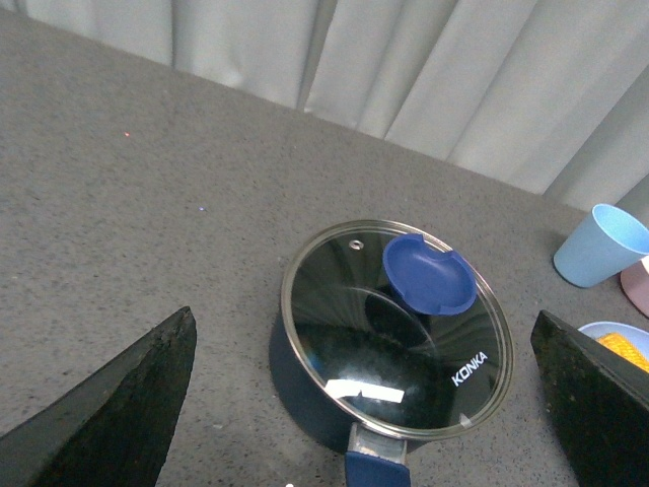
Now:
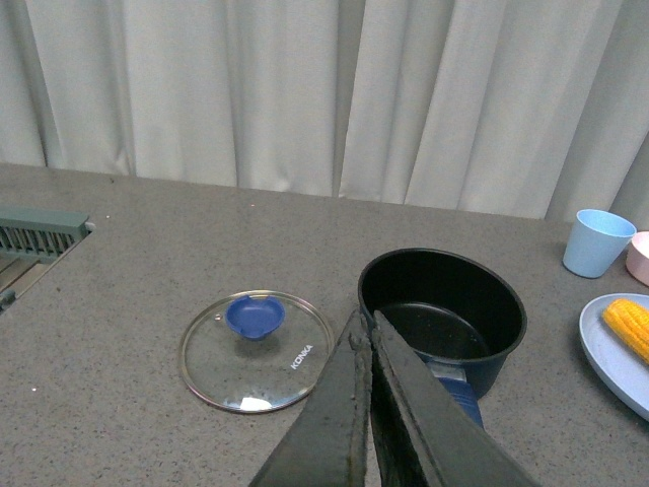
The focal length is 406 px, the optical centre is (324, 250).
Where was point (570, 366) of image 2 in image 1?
[534, 409]
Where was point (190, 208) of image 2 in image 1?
[94, 84]
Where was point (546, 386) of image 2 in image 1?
[500, 435]
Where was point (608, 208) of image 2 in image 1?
[619, 203]
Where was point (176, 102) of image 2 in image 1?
out of view
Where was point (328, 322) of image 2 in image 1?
[242, 297]
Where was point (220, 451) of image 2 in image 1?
out of view
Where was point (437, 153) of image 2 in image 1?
[443, 84]
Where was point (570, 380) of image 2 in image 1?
[530, 430]
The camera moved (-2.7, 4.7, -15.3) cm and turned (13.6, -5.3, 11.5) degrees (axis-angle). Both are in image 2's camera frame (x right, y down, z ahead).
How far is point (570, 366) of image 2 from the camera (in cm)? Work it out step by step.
Same point in image 1: (534, 409)
Lens distortion: small
With the camera's turn undone = (534, 409) rotated by (-13.6, 5.3, -11.5) degrees = (659, 487)
Parallax in y = 487 - 366 = 121 px
Pixels from centre = 487 - 250 = 237 px
Depth = (focal length × move down - pixels from centre × move ahead) / parallax = (406 × 4.7 - 237 × (-15.3)) / 121 = (1908.2 - (-3626.1)) / 121 = 5534.3 / 121 = 45.7 cm
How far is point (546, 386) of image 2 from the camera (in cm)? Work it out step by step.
Same point in image 1: (500, 435)
Lens distortion: small
With the camera's turn undone = (500, 435) rotated by (-13.6, 5.3, -11.5) degrees = (629, 528)
Parallax in y = 528 - 386 = 142 px
Pixels from centre = 528 - 250 = 278 px
Depth = (focal length × move down - pixels from centre × move ahead) / parallax = (406 × 4.7 - 278 × (-15.3)) / 142 = (1908.2 - (-4253.4)) / 142 = 6161.6 / 142 = 43.4 cm
